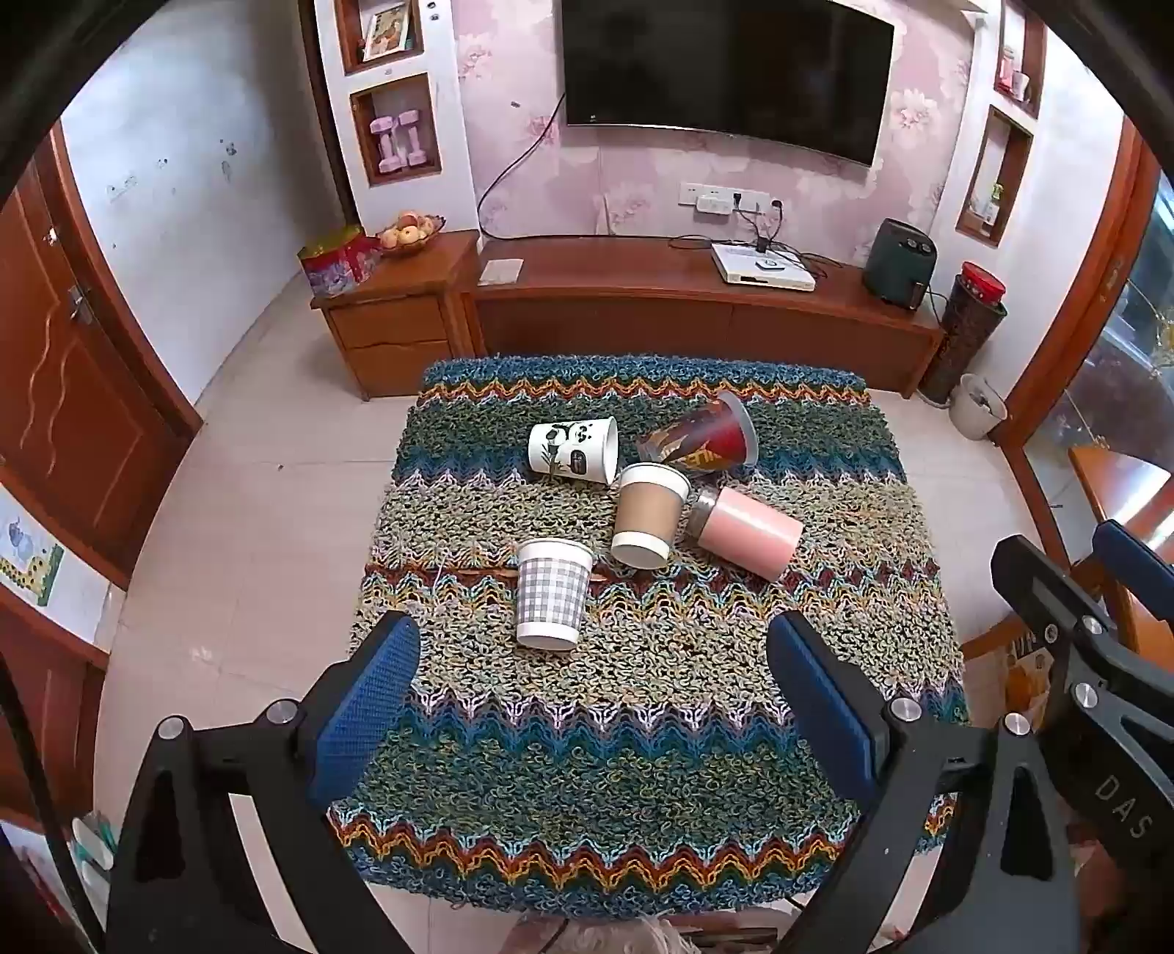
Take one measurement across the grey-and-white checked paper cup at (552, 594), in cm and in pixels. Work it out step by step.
Actual size ≈ 5.9 cm
Edge pixels: (517, 594), (586, 595)
Apparent size = √((586 - 517)² + (595 - 594)²) = 69 px
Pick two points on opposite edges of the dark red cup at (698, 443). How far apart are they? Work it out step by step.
Actual size ≈ 6.6 cm
Edge pixels: (682, 415), (714, 470)
Apparent size = √((714 - 682)² + (470 - 415)²) = 64 px
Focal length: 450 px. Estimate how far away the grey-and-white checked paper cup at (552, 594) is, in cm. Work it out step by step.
Distance = focal length × actual size / apparent size = 450 × 5.9 / 69 = 38.5 cm
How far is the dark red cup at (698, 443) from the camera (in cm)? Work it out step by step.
Distance = focal length × actual size / apparent size = 450 × 6.6 / 64 = 46.4 cm
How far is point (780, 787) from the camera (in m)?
0.31
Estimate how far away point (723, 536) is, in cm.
40.3
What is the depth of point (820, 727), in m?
0.08
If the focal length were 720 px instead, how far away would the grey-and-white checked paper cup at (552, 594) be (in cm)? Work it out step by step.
Distance = focal length × actual size / apparent size = 720 × 5.9 / 69 = 61.6 cm
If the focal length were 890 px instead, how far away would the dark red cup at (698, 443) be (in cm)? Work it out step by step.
Distance = focal length × actual size / apparent size = 890 × 6.6 / 64 = 91.8 cm
